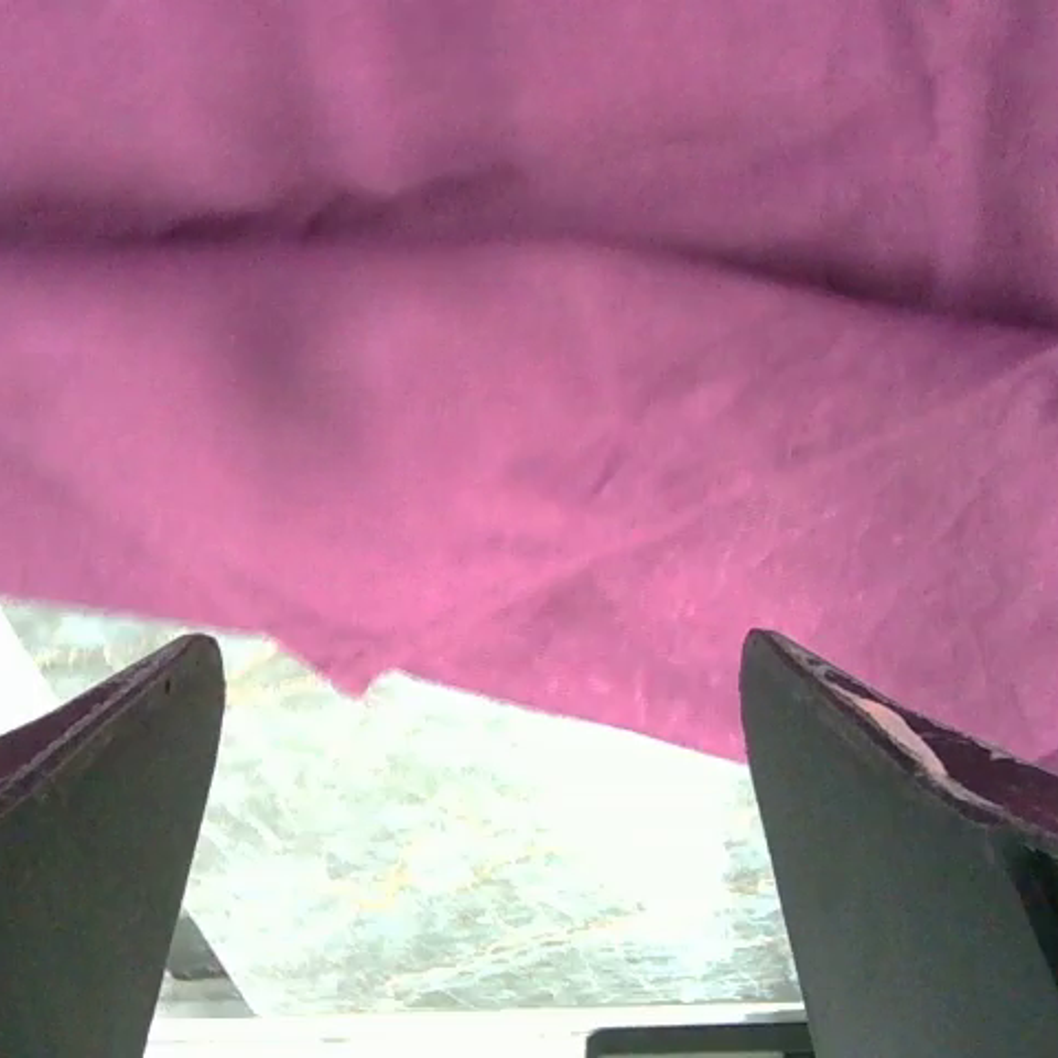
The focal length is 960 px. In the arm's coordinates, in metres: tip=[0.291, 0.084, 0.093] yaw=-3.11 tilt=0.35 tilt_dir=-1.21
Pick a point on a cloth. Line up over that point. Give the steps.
Cloth: pixel (503, 342)
Spot straight below the gripper: (519, 434)
Gap right in the image ≈ -0.004 m
Gap up in the image ≈ 0.021 m
Image right, in the arm's axes = (cos(yaw), sin(yaw)) = (cos(-3.11), sin(-3.11)) = (-1.000, -0.032)
Image up, in the arm's axes = (-sin(yaw), cos(yaw)) = (0.032, -1.000)
Move = gap right × image right + gap up × image up = -0.004 × (-1.000, -0.032) + 0.021 × (0.032, -1.000) = (0.005, -0.021) m
Goal = tip + move = (0.291, 0.084) + (0.005, -0.021) = (0.296, 0.063) m
Length of the move = √(0.005² + (-0.021)²) = 0.022 m
Already lined up (within 0.02 m)? 0.022 ≥ 0.02, so no
